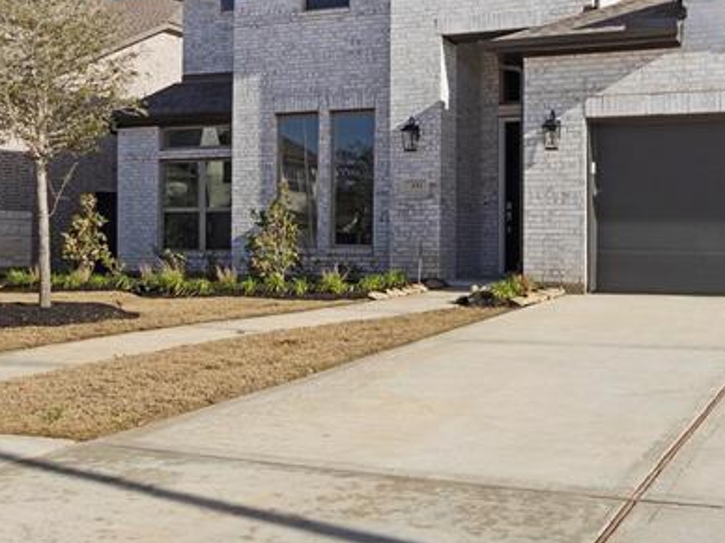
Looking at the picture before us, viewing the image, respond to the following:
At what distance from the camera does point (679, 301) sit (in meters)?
12.6

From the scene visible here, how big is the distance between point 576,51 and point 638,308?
437 cm

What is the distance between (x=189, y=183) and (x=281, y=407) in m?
13.6

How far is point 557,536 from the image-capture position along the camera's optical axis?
3684 mm

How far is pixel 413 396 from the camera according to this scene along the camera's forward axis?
6.62 m

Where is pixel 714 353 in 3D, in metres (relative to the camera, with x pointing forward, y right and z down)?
(8.02, 3.07, 0.71)

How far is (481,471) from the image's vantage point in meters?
4.67

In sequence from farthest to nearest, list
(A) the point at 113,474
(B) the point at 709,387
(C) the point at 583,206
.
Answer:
(C) the point at 583,206
(B) the point at 709,387
(A) the point at 113,474

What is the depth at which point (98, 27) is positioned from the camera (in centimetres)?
1317

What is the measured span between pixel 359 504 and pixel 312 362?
3890mm

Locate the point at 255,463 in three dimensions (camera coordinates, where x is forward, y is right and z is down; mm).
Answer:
(4958, -522, 958)

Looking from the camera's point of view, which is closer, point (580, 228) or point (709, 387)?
point (709, 387)

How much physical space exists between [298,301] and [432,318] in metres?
3.48

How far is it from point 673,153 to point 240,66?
8627 millimetres

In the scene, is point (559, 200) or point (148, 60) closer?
point (559, 200)

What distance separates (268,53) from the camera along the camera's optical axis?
1795 cm

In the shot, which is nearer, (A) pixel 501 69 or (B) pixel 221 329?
(B) pixel 221 329

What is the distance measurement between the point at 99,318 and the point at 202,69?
33.2 ft

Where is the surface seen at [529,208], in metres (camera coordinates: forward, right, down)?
(14.41, 2.60, -0.99)

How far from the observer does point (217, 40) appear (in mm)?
20871

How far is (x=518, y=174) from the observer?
17.1 metres

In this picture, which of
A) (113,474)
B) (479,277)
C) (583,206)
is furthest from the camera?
(479,277)

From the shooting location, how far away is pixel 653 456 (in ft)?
15.8
